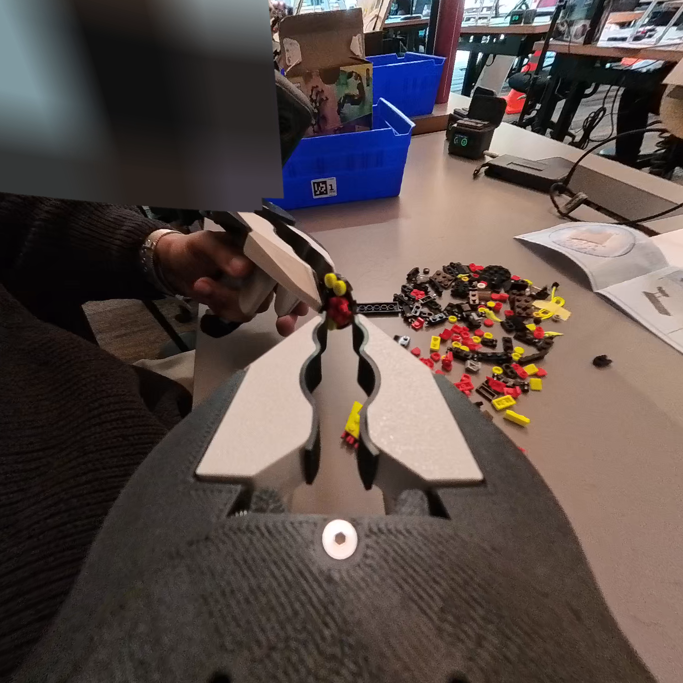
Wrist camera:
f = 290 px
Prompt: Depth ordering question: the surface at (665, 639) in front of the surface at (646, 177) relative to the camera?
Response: yes

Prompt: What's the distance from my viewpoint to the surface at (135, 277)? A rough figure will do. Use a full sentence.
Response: The depth at the surface at (135, 277) is 0.27 m.

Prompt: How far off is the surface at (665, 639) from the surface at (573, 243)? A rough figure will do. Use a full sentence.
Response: A straight line from the surface at (573, 243) to the surface at (665, 639) would be 0.36 m long.

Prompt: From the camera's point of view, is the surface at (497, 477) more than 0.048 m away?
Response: yes

